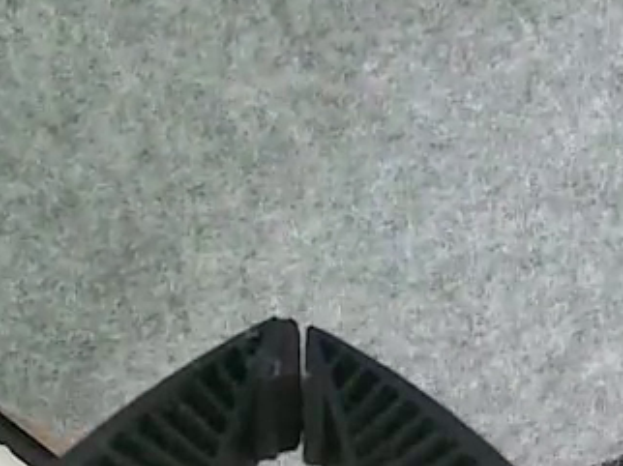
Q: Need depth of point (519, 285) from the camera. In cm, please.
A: approximately 27.8 cm
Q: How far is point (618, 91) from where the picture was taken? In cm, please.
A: approximately 26.9 cm
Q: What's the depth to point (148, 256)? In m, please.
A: approximately 0.252 m
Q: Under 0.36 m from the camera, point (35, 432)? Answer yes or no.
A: yes
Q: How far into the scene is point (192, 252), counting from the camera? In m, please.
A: approximately 0.254 m
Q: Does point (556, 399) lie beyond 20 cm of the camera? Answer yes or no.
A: yes
